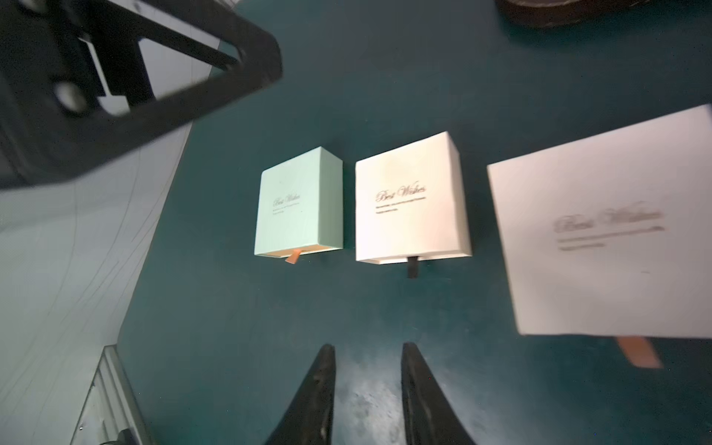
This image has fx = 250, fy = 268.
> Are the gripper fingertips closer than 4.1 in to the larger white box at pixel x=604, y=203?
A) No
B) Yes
A
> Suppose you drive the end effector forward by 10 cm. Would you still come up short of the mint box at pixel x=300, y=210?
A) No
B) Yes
B
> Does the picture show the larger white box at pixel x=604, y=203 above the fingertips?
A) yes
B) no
A
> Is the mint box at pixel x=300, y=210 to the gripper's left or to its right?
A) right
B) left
B
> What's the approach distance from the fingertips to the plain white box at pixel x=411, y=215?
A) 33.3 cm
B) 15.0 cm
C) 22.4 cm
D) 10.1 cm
D
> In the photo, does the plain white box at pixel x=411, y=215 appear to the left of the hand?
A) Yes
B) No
B
